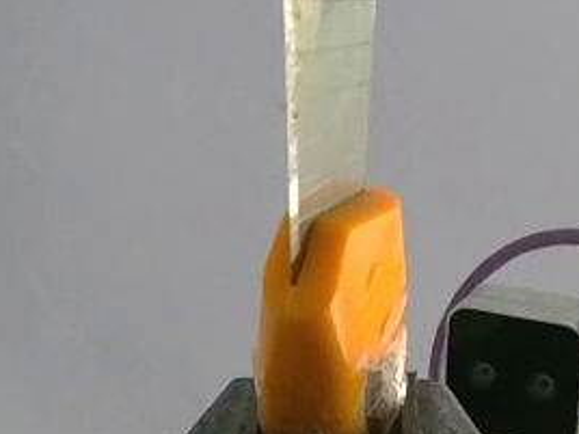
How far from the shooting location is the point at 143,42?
0.777 m

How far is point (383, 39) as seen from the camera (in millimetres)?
773

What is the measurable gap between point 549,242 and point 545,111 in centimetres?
11.0

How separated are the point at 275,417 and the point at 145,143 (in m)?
0.678

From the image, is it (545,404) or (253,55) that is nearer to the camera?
(545,404)

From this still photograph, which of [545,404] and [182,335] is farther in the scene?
[182,335]

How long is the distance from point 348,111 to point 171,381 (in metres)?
0.696

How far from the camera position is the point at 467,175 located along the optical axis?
77.2cm

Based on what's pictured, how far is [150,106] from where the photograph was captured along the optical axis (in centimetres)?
77.8

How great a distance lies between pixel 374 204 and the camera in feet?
0.382

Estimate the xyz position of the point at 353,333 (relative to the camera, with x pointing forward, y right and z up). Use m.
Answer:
(0.111, 0.008, -0.014)

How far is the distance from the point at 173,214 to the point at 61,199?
0.303 feet

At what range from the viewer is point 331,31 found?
0.337 feet

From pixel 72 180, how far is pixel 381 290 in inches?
27.18

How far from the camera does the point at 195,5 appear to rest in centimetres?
77.6

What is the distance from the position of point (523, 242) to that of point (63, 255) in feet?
1.254

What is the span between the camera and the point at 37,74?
0.779 meters

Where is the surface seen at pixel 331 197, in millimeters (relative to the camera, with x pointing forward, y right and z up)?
(113, 5, 2)

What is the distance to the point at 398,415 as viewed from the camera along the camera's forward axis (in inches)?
4.98

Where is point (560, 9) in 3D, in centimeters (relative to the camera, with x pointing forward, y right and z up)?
(76.7, 22.6, 17.1)
